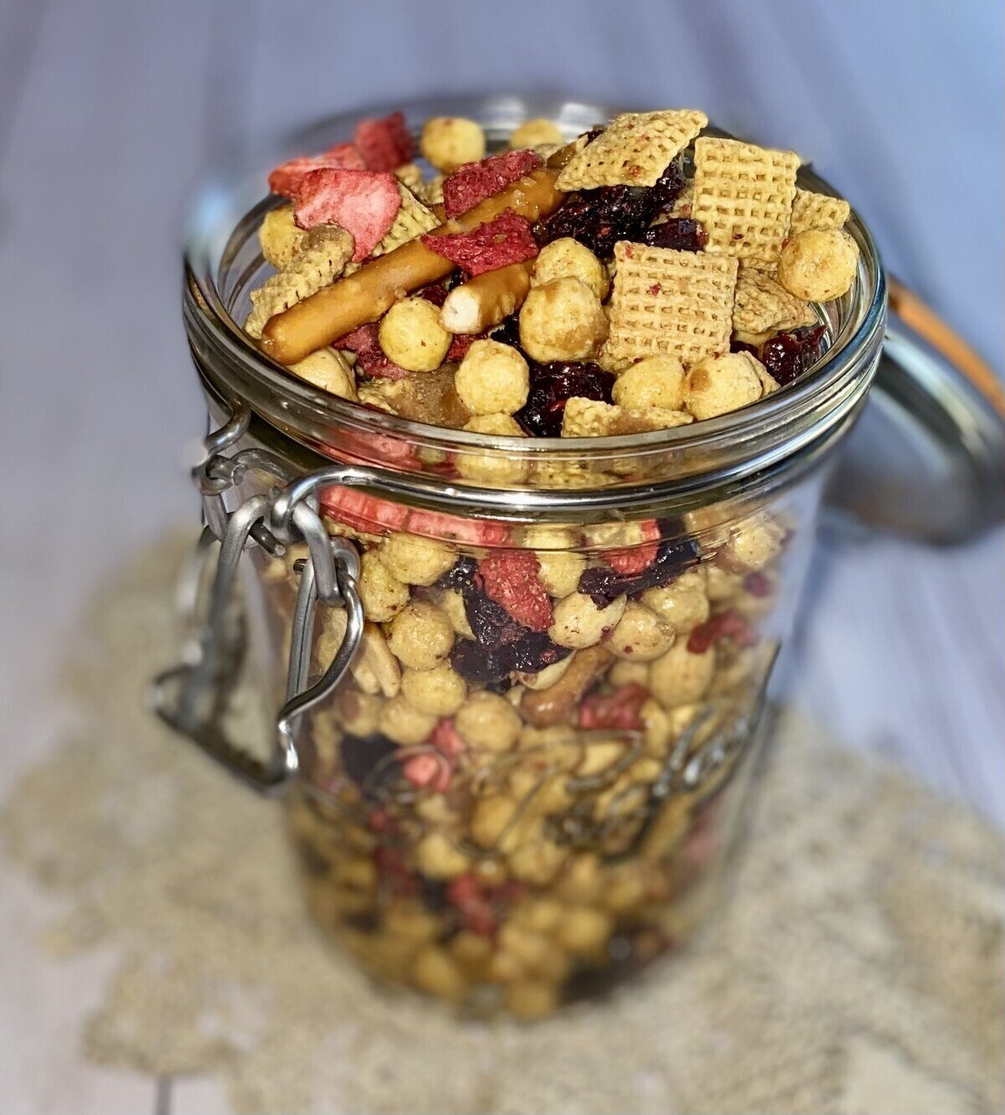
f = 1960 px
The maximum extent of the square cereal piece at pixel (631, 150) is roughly 2.4 cm.
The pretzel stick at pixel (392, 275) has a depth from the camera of 28.2 cm.
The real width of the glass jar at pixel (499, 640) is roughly 10.0 cm.
